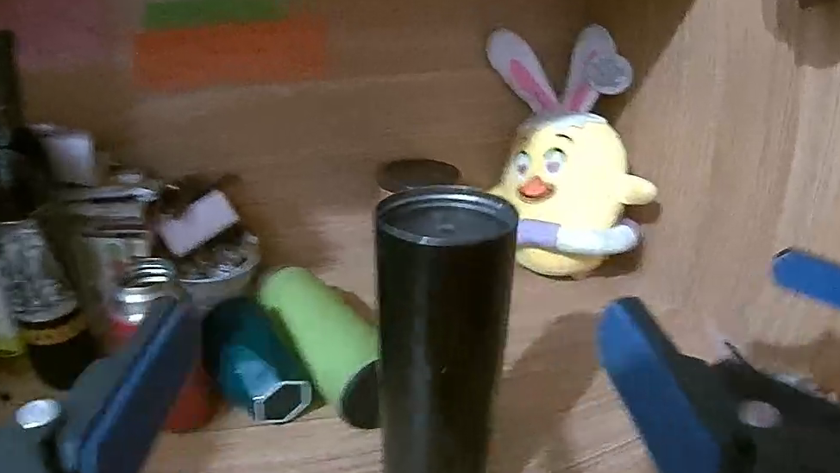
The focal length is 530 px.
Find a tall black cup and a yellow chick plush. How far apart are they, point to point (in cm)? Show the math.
Tall black cup: at (444, 244), depth ~ 20.3 cm
Yellow chick plush: at (569, 186), depth ~ 52.1 cm
Offset across the image ~ 15.6 cm
Depth offset = 52.1 - 20.3 = 31.8 cm
Straight-line distance = sqrt(offset across the image**2 + depth offset**2) = sqrt(15.6**2 + 31.8**2) = 35.4 cm
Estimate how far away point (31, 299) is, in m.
0.330
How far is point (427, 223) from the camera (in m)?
0.224
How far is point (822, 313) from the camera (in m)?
0.326
